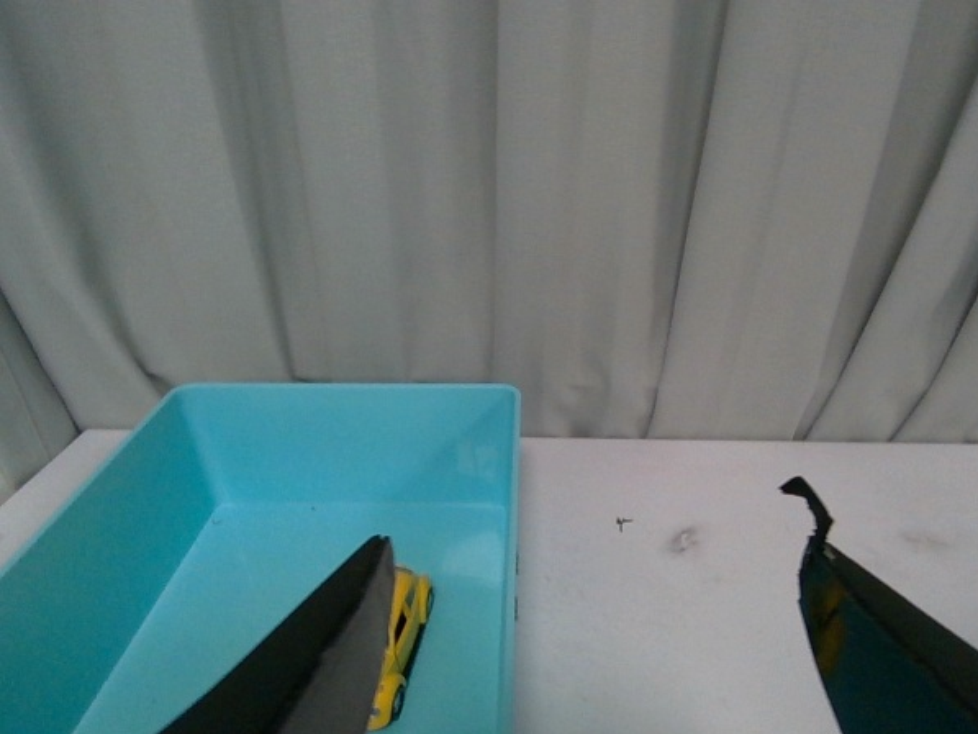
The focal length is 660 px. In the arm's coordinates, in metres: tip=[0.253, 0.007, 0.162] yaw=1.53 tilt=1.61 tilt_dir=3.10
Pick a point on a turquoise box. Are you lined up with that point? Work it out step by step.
Turquoise box: at (475, 418)
Going straight down, the gripper lands: below the image
Gap right in the image ~ -0.038 m
Gap up in the image ~ 0.321 m
Image right, in the arm's axes = (cos(yaw), sin(yaw)) = (cos(1.53), sin(1.53)) = (0.041, 0.999)
Image up, in the arm's axes = (-sin(yaw), cos(yaw)) = (-0.999, 0.041)
Move = gap right * image right + gap up * image up = -0.038 * (0.041, 0.999) + 0.321 * (-0.999, 0.041) = (-0.322, -0.025) m
Target = tip + move = (0.253, 0.007) + (-0.322, -0.025) = (-0.069, -0.018) m
Length of the move = sqrt((-0.322)**2 + (-0.025)**2) = 0.323 m
Lined up (within 0.02 m)? 0.323 >= 0.02, so no
